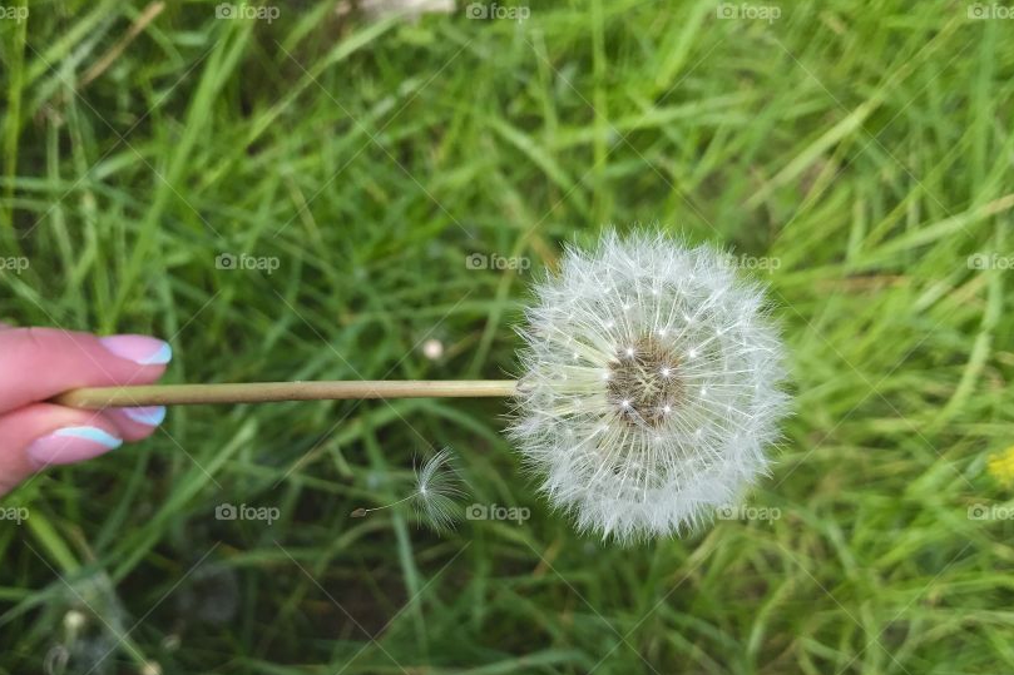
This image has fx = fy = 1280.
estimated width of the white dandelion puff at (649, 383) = 44 millimetres
